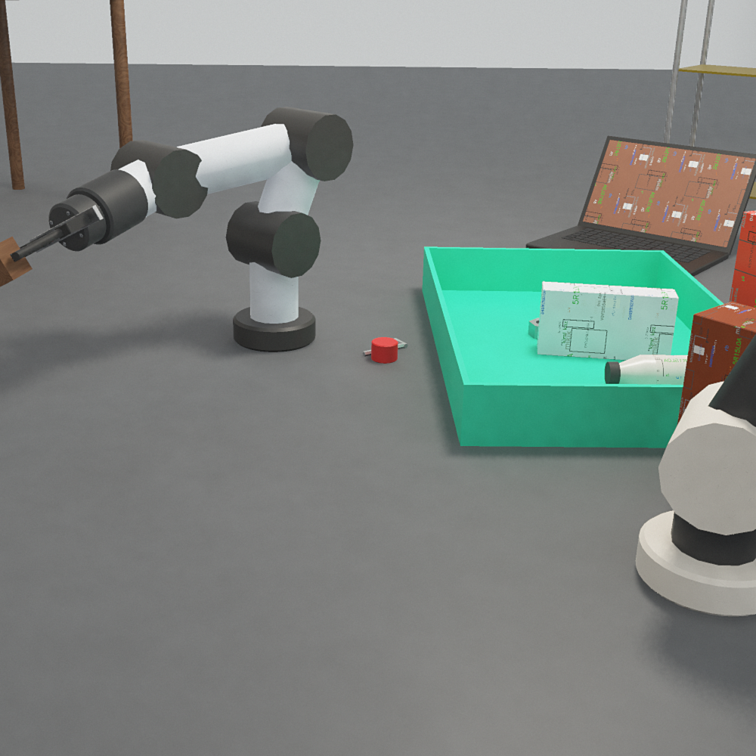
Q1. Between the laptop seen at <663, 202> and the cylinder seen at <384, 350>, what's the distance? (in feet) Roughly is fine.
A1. 3 ft

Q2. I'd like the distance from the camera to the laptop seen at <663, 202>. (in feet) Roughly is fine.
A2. 7 ft

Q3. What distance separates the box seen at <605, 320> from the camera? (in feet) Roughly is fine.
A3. 5 ft

